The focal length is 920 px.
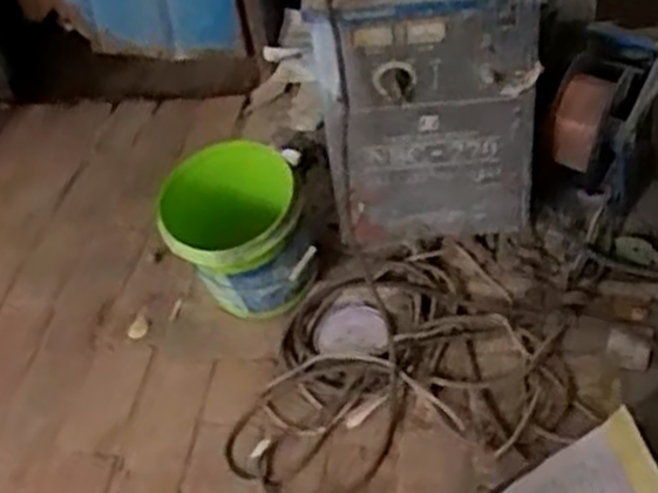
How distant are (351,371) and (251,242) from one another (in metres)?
0.29

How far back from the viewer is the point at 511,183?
1636 mm

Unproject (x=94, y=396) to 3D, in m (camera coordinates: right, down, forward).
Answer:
(-0.429, 0.272, 1.775)

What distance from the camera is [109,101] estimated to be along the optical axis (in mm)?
2412

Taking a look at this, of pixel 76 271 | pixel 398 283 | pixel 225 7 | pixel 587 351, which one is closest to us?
pixel 587 351

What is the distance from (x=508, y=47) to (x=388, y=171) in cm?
33.2

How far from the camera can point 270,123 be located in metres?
2.27

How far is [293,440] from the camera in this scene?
160.4cm

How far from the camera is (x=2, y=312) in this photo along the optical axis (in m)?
1.97

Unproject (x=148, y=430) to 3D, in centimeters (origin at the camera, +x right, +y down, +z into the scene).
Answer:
(-31.5, 32.0, 169.6)

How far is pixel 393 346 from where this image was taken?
1.69 meters

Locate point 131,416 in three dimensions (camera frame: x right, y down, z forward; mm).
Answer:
(-349, 299, 1718)

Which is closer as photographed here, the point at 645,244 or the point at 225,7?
the point at 645,244

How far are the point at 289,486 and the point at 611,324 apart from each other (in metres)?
0.62

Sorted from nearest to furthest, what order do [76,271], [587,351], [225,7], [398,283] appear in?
[587,351] < [398,283] < [76,271] < [225,7]

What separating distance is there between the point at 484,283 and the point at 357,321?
0.832 feet

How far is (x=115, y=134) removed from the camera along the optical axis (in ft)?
7.39

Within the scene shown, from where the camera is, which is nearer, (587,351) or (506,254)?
(587,351)

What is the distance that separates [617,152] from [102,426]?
105.0cm

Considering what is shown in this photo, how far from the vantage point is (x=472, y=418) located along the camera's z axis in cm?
156.3

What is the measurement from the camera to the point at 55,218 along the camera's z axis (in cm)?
215.0

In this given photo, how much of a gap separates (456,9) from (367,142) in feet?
0.98

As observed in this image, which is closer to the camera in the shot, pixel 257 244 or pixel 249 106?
pixel 257 244
